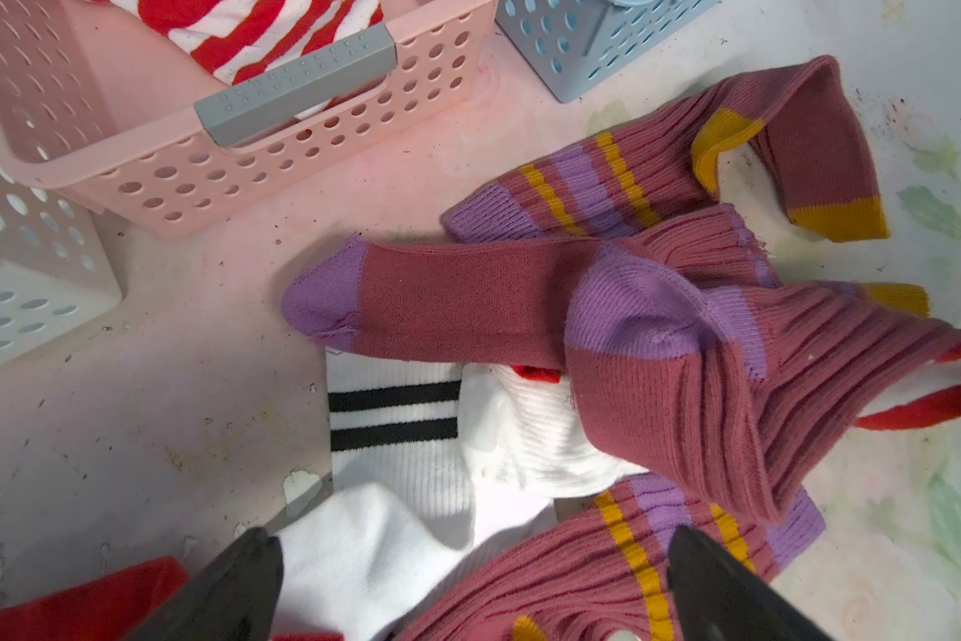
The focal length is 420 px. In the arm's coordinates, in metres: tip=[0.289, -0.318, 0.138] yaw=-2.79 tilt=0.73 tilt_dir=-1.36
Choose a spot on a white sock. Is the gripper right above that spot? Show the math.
White sock: at (529, 450)
Spot straight below the gripper: (447, 463)
Offset right in the image: about 0.038 m
Offset up in the image: about 0.007 m
Image right, in the arm's axes = (cos(yaw), sin(yaw)) = (cos(-2.79), sin(-2.79)) = (-0.939, -0.344)
Image up, in the arm's axes = (-sin(yaw), cos(yaw)) = (0.344, -0.939)
Move = offset right * image right + offset up * image up = 0.038 * (-0.939, -0.344) + 0.007 * (0.344, -0.939) = (-0.033, -0.020) m
Target = tip + move = (0.289, -0.318) + (-0.033, -0.020) = (0.256, -0.338) m
Length of the move = sqrt((-0.033)^2 + (-0.020)^2) = 0.039 m
Lined up (within 0.02 m)? 0.039 >= 0.02, so no
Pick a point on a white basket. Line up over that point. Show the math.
White basket: at (2, 302)
Spot straight below the gripper: (447, 463)
Offset right in the image: about -0.176 m
Offset up in the image: about 0.064 m
Image right, in the arm's axes = (cos(yaw), sin(yaw)) = (cos(-2.79), sin(-2.79)) = (-0.939, -0.344)
Image up, in the arm's axes = (-sin(yaw), cos(yaw)) = (0.344, -0.939)
Move = offset right * image right + offset up * image up = -0.176 * (-0.939, -0.344) + 0.064 * (0.344, -0.939) = (0.187, 0.000) m
Target = tip + move = (0.289, -0.318) + (0.187, 0.000) = (0.476, -0.318) m
Length of the move = sqrt(0.187^2 + 0.000^2) = 0.187 m
Lined up already (within 0.02 m)? 0.187 >= 0.02, so no
